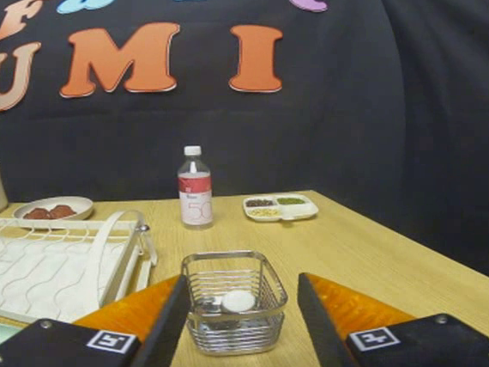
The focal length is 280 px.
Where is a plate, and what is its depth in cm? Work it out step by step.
Position in the image: (282, 211)
Endpoints: (244, 207), (316, 207)
Size in the image = 316 - 244 = 72 px
Physical size ≈ 16.8 cm
Distance from the camera = focal length * physical size / size in the image = 280 * 16.8 / 72 = 65.3 cm
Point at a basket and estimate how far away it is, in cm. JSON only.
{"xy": [232, 333], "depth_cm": 21.0}
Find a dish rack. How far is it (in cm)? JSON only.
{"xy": [31, 271], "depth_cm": 32.3}
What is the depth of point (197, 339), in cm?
20.8
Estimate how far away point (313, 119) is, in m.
0.81
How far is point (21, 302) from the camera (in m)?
0.24
